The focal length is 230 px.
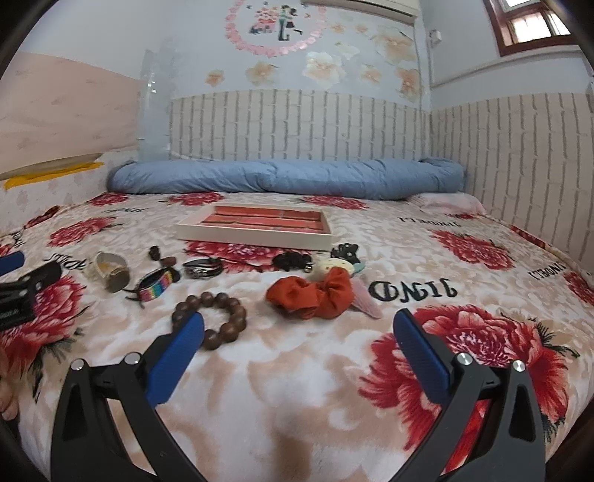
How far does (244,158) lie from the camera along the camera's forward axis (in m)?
1.386

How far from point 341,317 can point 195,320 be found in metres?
0.188

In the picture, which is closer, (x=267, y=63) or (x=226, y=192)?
(x=226, y=192)

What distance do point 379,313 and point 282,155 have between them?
132.3 cm

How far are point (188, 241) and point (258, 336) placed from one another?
0.327 metres

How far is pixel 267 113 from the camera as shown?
1283 mm

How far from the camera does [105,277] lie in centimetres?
24.3

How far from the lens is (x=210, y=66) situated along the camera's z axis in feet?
3.708

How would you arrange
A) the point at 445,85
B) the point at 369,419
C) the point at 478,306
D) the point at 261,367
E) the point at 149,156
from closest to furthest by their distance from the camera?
the point at 369,419
the point at 261,367
the point at 478,306
the point at 445,85
the point at 149,156

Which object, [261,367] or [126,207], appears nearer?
[261,367]

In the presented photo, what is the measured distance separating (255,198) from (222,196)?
0.551 feet

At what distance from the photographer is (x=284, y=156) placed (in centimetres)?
139.1

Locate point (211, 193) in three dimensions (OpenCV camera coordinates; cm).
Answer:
(-38.8, -22.4, 96.9)

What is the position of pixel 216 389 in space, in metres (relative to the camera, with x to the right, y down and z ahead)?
(-0.063, 0.113, 0.143)

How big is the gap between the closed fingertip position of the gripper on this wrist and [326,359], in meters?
0.096

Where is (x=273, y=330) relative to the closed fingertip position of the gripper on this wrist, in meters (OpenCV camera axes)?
(-0.026, 0.053, 0.094)

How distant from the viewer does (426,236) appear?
1.854ft

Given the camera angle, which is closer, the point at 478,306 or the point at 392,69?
the point at 478,306

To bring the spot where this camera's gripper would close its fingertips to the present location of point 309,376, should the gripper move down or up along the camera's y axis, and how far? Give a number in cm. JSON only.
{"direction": "down", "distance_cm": 7.6}

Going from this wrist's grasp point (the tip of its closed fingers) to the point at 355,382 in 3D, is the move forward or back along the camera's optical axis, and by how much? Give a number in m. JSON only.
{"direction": "forward", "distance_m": 0.032}

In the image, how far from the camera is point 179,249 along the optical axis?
1.373 ft

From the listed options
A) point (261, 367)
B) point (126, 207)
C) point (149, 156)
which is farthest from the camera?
point (149, 156)

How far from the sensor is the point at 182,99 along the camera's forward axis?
1205 mm

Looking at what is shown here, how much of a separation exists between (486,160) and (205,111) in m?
1.697

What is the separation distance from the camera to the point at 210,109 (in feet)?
4.108

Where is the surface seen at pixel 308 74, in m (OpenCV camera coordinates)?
(0.068, -1.095, 1.186)

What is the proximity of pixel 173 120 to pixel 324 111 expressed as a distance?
1.035 m
